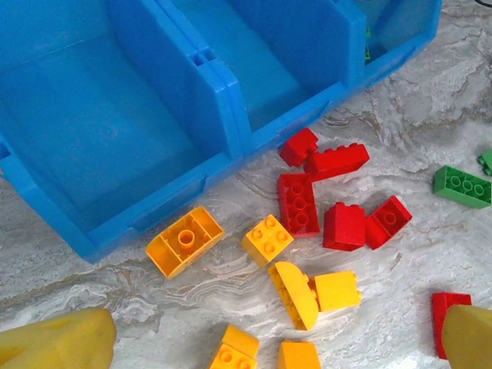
> Would a small pan to the right move the blue bin at pixel (137,102) closer to the edge of the picture?
(A) yes (B) no
(A) yes
> Would swinging the camera right bring the blue bin at pixel (137,102) closer to the middle of the image?
(A) yes (B) no
(B) no
